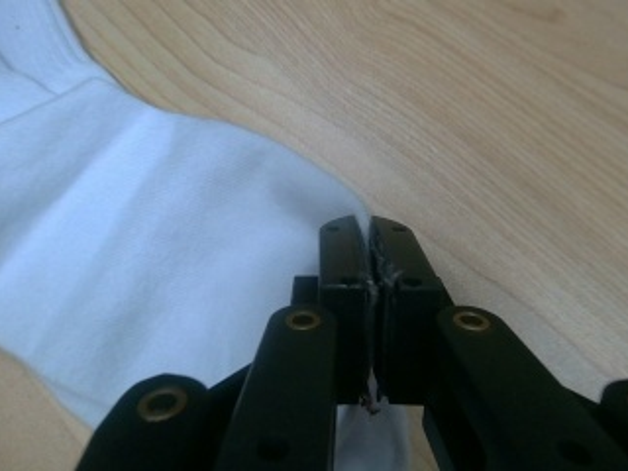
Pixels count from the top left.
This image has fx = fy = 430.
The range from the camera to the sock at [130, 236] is 11.4 centimeters.
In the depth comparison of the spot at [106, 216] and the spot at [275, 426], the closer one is the spot at [275, 426].
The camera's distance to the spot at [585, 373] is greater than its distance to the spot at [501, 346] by 5.7 centimeters.
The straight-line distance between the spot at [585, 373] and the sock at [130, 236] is 13.3 centimeters.
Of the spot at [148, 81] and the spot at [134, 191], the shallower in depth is the spot at [134, 191].
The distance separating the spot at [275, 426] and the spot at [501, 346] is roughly 3.6 centimeters.
